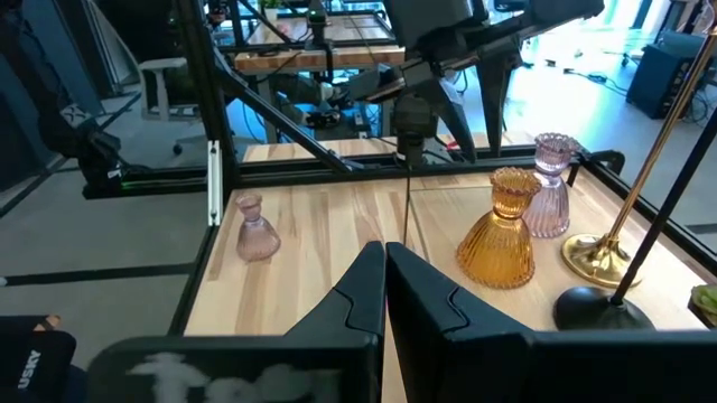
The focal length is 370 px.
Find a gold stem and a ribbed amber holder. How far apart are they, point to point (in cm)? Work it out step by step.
Gold stem: at (621, 214), depth ≈ 30.5 cm
Ribbed amber holder: at (494, 255), depth ≈ 31.9 cm
Gap in the image plane ≈ 10.9 cm
Depth gap = 31.9 - 30.5 = 1.4 cm
Straight-line distance = √(gap in the image plane² + depth gap²) = √(10.9² + 1.4²) = 11.0 cm
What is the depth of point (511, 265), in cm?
31.3
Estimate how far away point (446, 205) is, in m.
0.412
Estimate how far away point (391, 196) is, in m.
0.684
